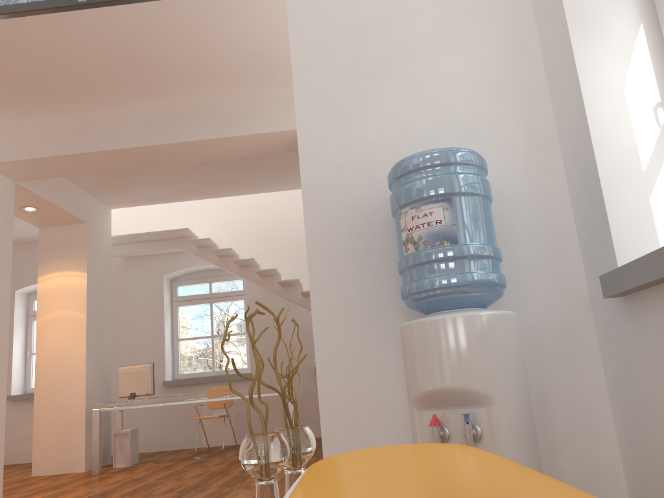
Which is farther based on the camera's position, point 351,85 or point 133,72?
point 133,72

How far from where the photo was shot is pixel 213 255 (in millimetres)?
8401

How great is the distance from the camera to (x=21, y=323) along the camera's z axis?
926 cm

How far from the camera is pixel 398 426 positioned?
7.36 ft

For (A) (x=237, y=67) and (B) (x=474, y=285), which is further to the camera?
(A) (x=237, y=67)

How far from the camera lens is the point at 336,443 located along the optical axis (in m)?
2.24

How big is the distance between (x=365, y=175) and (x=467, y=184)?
0.59m

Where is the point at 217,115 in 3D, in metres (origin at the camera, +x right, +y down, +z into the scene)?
(-1.05, -1.23, 5.30)

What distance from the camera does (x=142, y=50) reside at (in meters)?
4.51

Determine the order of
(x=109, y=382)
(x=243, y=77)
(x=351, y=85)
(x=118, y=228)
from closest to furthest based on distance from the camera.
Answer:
1. (x=351, y=85)
2. (x=243, y=77)
3. (x=109, y=382)
4. (x=118, y=228)

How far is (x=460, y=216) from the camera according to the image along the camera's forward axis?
198 centimetres

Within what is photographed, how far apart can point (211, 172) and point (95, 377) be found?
2.92 metres

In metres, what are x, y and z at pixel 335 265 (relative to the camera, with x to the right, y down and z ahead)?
(0.01, 0.07, 2.40)

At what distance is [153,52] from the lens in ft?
14.9

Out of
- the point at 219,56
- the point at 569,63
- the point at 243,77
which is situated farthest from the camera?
the point at 243,77

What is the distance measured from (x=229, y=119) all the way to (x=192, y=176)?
2.07 m

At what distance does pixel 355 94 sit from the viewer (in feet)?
8.45

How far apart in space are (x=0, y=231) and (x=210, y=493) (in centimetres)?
323

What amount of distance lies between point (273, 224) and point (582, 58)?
7.20 m

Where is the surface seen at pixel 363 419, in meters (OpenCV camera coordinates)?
(0.12, 0.67, 2.26)

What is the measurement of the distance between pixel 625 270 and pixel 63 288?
6818mm

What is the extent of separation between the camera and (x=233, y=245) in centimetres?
912
